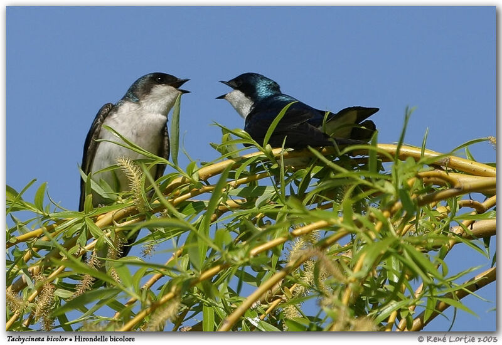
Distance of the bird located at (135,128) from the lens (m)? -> about 0.662 metres
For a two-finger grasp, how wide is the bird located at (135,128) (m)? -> about 0.050 metres
